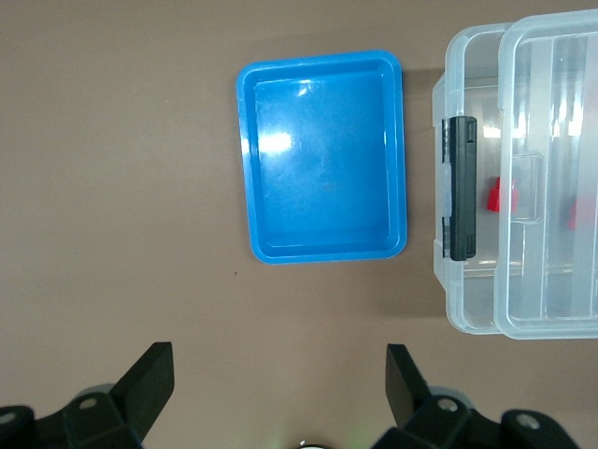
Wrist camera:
In terms of the image's left and right, which way does the blue tray at (x=320, y=117) go to reach the black latch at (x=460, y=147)? Right.
Can you confirm whether the blue tray at (x=320, y=117) is narrower than 11 cm? No.
